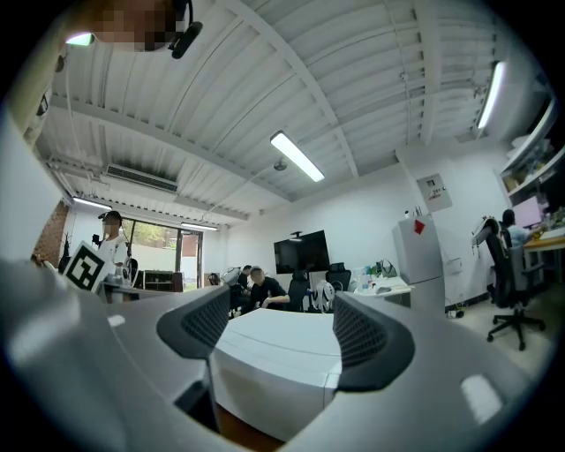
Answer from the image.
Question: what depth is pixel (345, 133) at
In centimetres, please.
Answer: It's about 201.6 centimetres away.

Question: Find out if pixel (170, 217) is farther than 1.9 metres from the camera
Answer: yes

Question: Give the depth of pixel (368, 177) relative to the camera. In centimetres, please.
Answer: 277.2 centimetres from the camera.

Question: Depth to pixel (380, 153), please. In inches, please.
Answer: It's about 92.7 inches away.

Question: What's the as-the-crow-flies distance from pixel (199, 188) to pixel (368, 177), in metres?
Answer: approx 4.171 metres

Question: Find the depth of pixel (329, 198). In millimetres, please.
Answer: Maybe 3179 millimetres.

